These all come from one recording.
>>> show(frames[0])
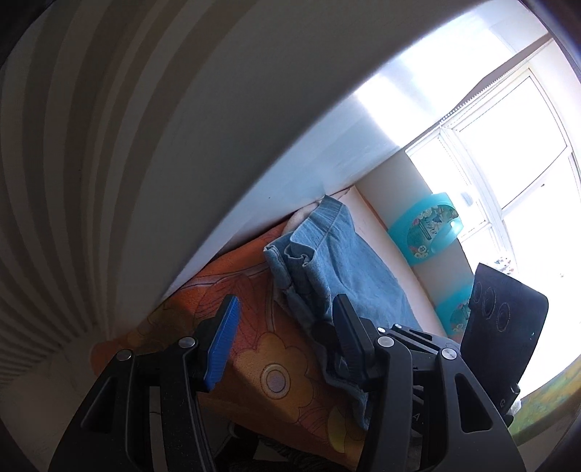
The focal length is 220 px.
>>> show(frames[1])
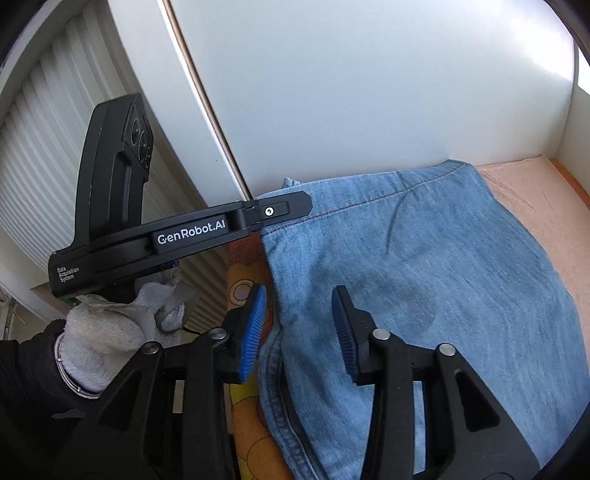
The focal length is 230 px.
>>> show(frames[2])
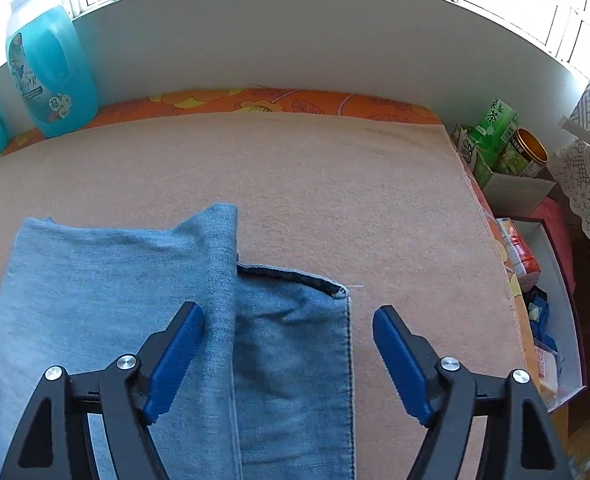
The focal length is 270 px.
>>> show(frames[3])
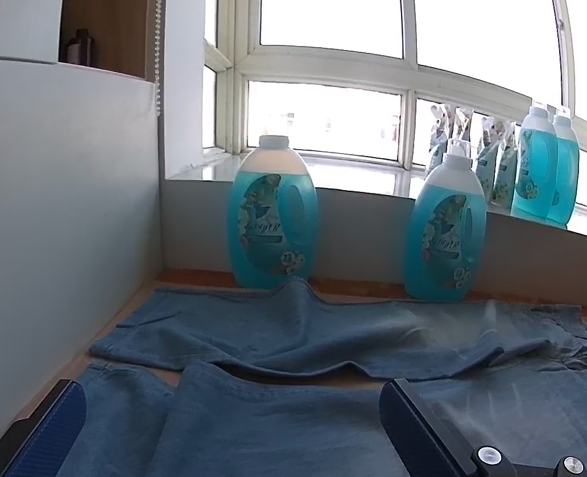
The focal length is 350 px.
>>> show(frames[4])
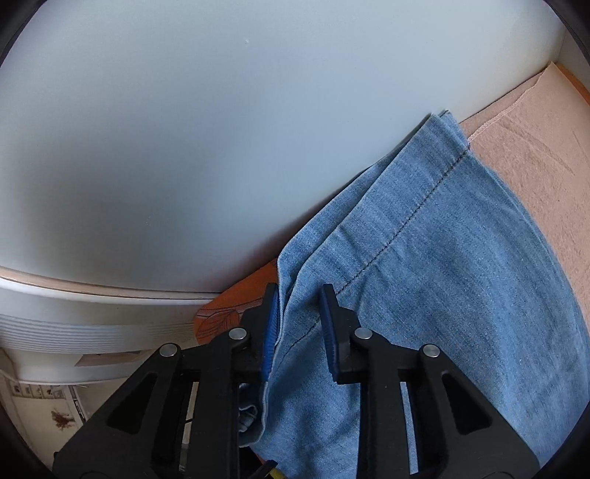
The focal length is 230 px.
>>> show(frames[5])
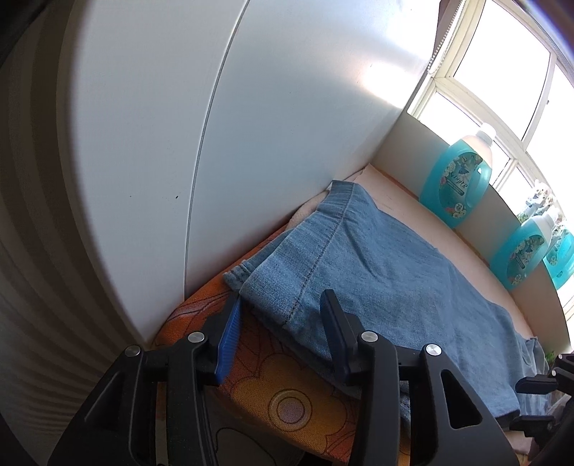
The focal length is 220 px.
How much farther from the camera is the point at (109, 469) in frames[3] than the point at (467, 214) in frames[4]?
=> 0.105 m.
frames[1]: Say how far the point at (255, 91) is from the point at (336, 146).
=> 0.072 m.
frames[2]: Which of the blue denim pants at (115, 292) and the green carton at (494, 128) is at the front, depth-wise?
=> The blue denim pants.
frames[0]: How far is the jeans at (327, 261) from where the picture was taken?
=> 0.198 m.
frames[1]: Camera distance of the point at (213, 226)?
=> 0.104 m.
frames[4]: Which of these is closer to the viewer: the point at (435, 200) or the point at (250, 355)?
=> The point at (250, 355).
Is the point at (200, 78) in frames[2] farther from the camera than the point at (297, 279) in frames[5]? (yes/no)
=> Yes.
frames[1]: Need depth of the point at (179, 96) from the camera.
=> 0.111 m.
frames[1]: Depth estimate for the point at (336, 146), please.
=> 0.160 m.
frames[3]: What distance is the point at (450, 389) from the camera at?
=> 0.365 m.
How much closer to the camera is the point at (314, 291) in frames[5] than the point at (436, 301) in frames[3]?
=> 0.497 m.
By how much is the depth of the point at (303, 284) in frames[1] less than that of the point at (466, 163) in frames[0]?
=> 0.867 m.
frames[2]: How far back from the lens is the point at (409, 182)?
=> 0.262 m.
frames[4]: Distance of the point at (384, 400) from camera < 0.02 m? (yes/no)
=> No.
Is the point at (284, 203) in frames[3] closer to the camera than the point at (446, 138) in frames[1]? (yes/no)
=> No.
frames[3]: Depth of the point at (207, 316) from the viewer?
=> 0.506 m.
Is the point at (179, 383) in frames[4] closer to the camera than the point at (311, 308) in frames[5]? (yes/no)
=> Yes.
